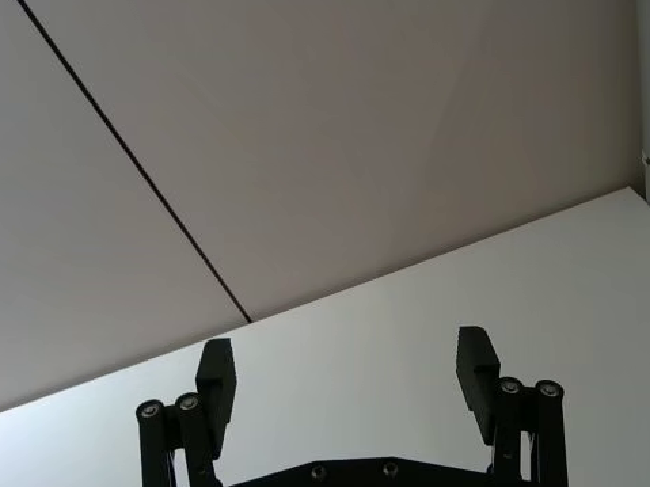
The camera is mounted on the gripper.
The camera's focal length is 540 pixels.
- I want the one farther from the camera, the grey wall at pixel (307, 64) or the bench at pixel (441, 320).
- I'd go with the bench.
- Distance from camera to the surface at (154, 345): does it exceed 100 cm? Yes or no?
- No.
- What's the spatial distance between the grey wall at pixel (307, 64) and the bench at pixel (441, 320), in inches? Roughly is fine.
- They're about 10 in apart.
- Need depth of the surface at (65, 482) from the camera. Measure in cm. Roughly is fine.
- 54 cm from the camera.
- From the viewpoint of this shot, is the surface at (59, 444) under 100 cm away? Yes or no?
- Yes.
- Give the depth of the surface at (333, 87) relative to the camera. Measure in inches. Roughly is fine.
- It's about 17 in away.
